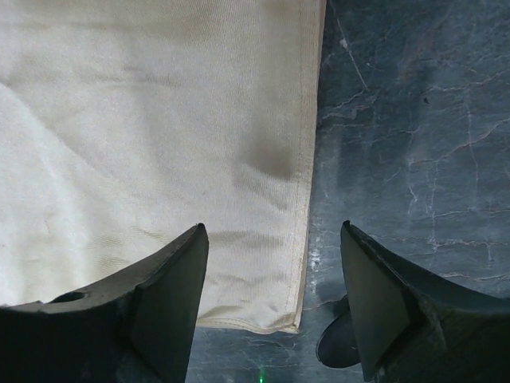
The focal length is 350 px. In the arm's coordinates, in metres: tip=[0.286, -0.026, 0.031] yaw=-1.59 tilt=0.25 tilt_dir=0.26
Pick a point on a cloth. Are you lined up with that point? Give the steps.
Cloth: at (130, 107)
Where the gripper would land: (277, 194)
Error right in the picture ≈ -0.064 m
Error up in the picture ≈ 0.045 m
Picture right, in the arm's axes = (cos(yaw), sin(yaw)) = (cos(-1.59), sin(-1.59)) = (-0.019, -1.000)
Picture up, in the arm's axes = (-sin(yaw), cos(yaw)) = (1.000, -0.019)
Move = error right × picture right + error up × picture up = -0.064 × (-0.019, -1.000) + 0.045 × (1.000, -0.019) = (0.046, 0.063) m
Target = tip + move = (0.286, -0.026) + (0.046, 0.063) = (0.332, 0.037) m
Distance to move = √(0.046² + 0.063²) = 0.078 m
Lined up (within 0.02 m)? 0.078 ≥ 0.02, so no
